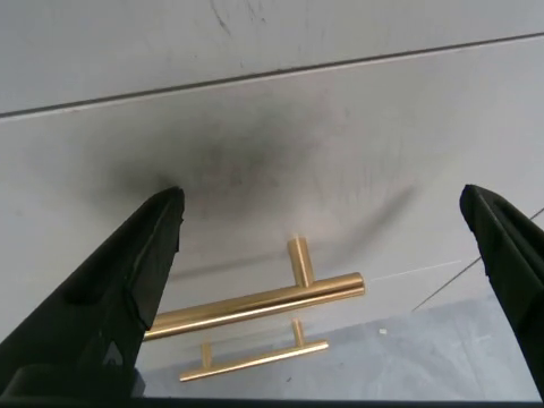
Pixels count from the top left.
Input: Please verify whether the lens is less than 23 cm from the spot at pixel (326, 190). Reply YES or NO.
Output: YES
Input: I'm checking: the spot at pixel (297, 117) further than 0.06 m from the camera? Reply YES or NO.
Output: YES
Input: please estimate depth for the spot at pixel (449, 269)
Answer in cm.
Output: 31.5 cm
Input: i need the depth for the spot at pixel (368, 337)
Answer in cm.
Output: 57.4 cm
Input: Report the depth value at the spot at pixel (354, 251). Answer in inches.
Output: 8.9 in
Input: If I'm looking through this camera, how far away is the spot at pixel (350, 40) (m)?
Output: 0.095 m
